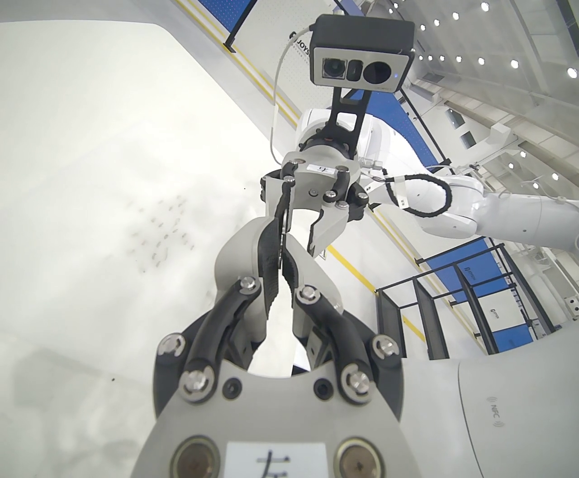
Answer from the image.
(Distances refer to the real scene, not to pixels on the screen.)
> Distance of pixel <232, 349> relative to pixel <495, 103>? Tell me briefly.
The estimated distance from pixel <232, 349> to pixel <495, 103> is 6.88 metres.
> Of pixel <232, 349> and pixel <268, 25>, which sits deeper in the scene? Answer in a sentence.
Measured from the camera, the farther of pixel <232, 349> and pixel <268, 25> is pixel <268, 25>.
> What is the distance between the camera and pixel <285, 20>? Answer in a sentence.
Seen from the camera, pixel <285, 20> lies at a depth of 2.09 metres.
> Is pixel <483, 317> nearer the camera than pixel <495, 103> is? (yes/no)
Yes.
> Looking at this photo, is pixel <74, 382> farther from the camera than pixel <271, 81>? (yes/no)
No.
